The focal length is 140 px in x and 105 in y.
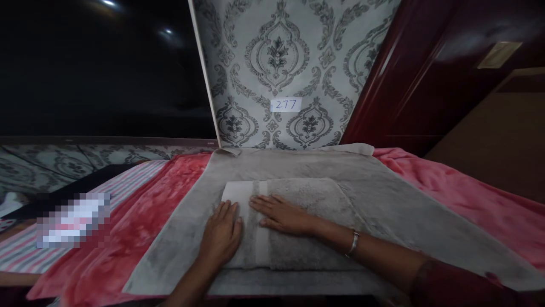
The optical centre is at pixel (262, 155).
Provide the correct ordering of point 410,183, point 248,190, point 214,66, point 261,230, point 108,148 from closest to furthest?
point 261,230 < point 248,190 < point 214,66 < point 410,183 < point 108,148

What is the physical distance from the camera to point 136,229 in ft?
1.119

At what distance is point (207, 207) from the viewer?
0.397m

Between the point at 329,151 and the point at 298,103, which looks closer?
the point at 298,103

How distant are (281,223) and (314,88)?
2.019ft

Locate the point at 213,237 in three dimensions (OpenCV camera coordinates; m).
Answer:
(-0.101, 0.224, 0.281)

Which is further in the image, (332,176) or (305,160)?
(305,160)

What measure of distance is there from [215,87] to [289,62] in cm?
29.3

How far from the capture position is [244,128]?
64.1 centimetres

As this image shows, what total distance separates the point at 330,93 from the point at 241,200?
0.624 metres

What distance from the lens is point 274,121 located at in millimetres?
624

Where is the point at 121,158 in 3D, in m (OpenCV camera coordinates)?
(-0.763, 0.038, 0.744)

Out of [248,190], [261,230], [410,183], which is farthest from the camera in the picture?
[410,183]

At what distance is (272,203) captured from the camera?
0.378m

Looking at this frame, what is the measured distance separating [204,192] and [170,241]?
0.174 m

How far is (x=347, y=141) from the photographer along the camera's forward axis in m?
0.692

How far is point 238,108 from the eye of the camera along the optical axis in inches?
22.81

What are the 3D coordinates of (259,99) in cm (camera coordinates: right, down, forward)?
(-1.2, -29.1, 55.8)

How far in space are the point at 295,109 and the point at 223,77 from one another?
0.324m

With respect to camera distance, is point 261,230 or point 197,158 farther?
point 197,158

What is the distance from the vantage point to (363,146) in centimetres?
65.9

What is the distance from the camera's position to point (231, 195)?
1.377 feet

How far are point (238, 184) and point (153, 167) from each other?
0.460 metres
